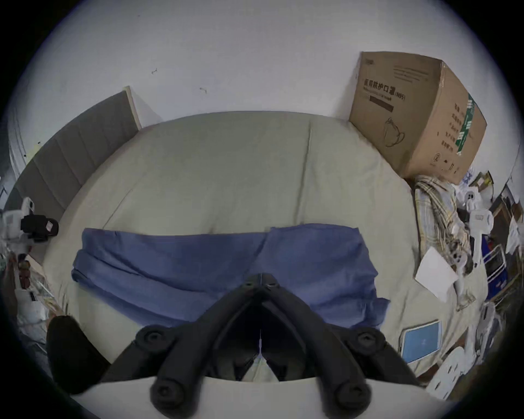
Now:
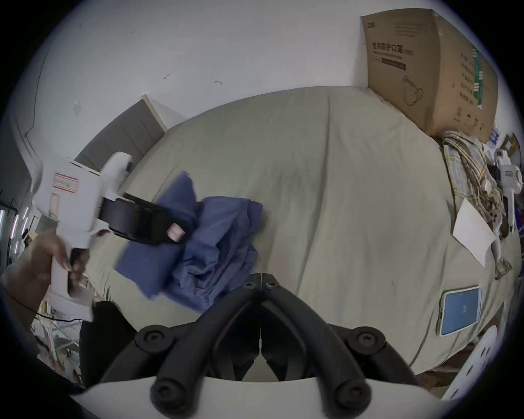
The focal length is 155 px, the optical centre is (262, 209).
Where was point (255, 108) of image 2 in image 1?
[234, 124]
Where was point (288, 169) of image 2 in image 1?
[260, 202]
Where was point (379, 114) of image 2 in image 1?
[356, 151]
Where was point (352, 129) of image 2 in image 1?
[328, 165]
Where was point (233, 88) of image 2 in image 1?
[216, 98]
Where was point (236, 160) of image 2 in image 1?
[207, 181]
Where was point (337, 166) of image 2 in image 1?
[310, 204]
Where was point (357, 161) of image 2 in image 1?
[330, 200]
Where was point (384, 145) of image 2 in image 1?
[358, 185]
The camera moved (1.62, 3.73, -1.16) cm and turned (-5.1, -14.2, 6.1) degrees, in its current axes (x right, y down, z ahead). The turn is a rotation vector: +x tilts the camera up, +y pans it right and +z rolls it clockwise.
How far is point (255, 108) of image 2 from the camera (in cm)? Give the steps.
Same point in image 1: (234, 124)
Lens distortion: too large to triangulate
Depth by eye: about 62.1 cm
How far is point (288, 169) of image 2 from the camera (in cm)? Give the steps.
Same point in image 1: (260, 202)
Lens distortion: small
Without the rotation = (260, 202) rotated by (5.1, 14.2, -6.1) degrees = (298, 186)
Parallax in y = 186 - 169 = 17 px
Pixels from centre = 186 - 209 = -23 px
Depth = (focal length * move down - pixels from centre * move ahead) / parallax = (155 * 3.73 - (-23) * (-1.16)) / 17 = (578.15 - 26.68) / 17 = 551.47 / 17 = 32.4 cm
